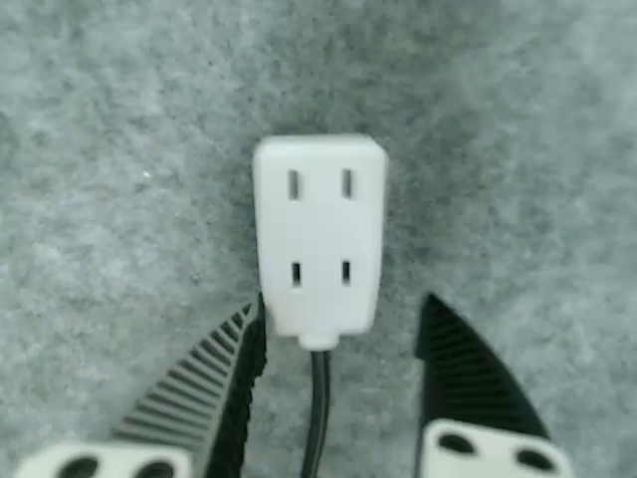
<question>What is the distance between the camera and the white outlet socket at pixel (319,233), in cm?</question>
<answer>10.8</answer>
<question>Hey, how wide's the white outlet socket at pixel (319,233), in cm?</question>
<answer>3.1</answer>
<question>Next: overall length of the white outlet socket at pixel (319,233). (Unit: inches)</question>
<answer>2.3</answer>
